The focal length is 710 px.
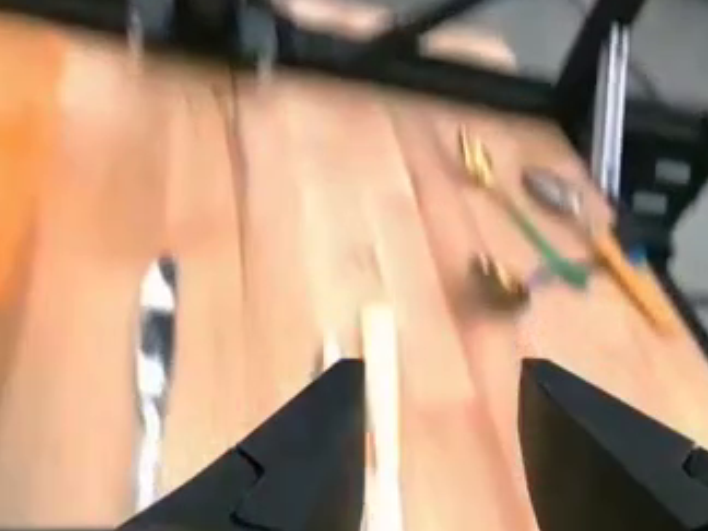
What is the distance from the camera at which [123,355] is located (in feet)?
1.191

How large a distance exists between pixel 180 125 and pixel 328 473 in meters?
0.485

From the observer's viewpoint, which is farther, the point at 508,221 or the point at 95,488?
the point at 508,221

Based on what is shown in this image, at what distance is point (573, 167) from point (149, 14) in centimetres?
39.5

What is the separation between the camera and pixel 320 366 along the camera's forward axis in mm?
394

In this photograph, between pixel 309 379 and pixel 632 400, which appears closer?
pixel 309 379

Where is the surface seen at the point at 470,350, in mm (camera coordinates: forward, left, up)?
(436, -73, -53)

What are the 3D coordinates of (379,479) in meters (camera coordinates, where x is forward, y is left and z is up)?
(0.349, -0.013, -0.106)

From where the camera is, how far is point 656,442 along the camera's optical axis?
74mm

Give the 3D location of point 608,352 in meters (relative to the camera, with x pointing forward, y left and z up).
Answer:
(0.472, -0.173, -0.059)

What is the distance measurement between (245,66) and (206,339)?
1.010 feet

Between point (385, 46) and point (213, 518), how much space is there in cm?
62.6

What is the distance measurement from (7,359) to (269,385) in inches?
4.98

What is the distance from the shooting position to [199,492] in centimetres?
6.6

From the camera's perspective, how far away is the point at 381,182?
0.544 meters

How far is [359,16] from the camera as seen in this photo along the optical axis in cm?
73.8

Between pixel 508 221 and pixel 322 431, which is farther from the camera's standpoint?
pixel 508 221

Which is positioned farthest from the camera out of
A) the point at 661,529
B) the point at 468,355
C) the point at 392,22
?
the point at 392,22

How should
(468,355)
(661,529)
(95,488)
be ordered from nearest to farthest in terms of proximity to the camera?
1. (661,529)
2. (95,488)
3. (468,355)

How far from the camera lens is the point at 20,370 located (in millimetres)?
340

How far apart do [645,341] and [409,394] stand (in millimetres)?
201

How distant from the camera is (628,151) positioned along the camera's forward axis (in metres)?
0.730

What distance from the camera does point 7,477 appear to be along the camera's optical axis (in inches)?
11.84
